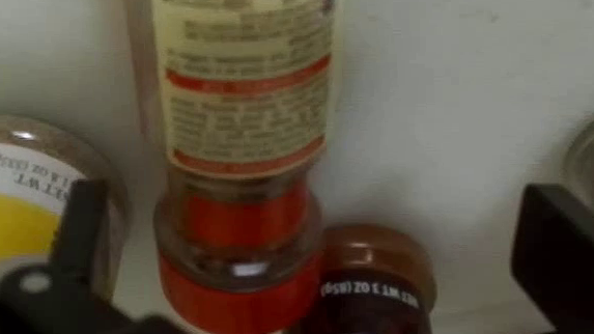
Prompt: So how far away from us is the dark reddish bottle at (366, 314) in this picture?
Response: 204 millimeters

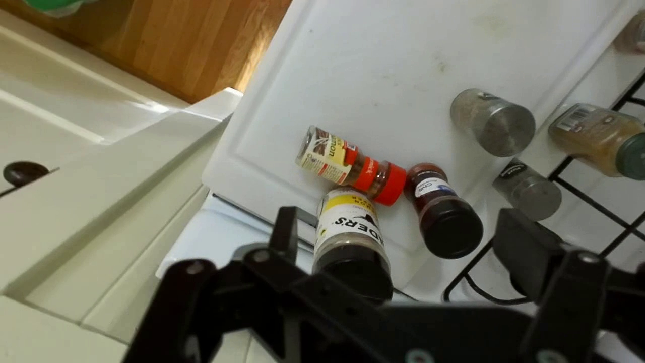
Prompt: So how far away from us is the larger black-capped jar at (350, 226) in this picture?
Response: 327 millimeters

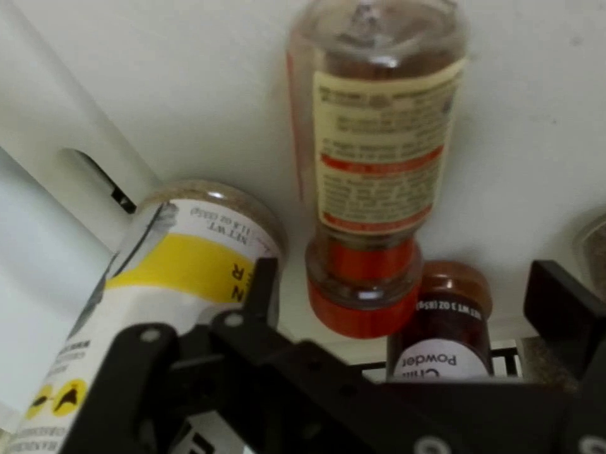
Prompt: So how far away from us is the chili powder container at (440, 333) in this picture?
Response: 170 millimeters

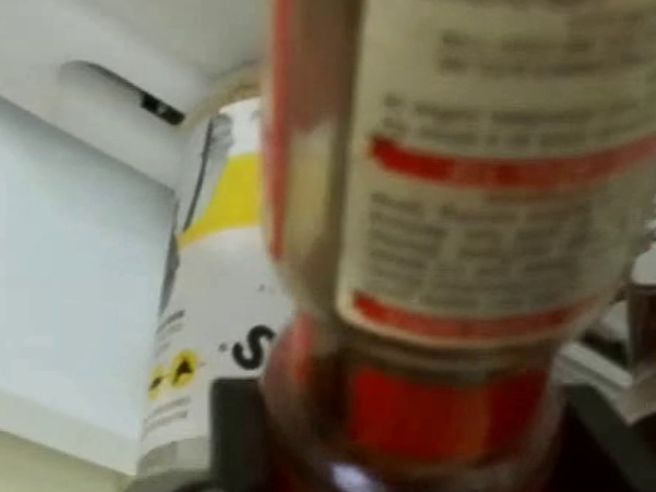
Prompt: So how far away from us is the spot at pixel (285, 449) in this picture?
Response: 146 millimeters

